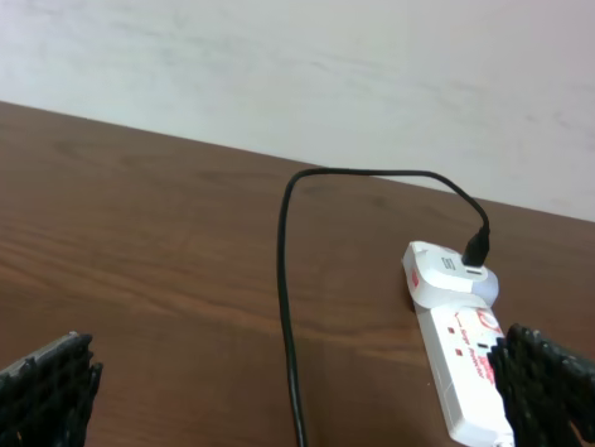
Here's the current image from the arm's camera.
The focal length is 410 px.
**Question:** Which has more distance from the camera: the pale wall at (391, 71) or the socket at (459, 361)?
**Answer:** the pale wall

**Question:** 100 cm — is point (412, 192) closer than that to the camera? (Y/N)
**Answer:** Y

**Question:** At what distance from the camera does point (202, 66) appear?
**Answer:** 56.4 cm

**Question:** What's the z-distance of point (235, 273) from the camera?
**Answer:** 37.3 cm

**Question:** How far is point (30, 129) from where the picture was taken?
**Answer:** 56.4 cm

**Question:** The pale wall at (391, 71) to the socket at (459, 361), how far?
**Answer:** 39.5 cm

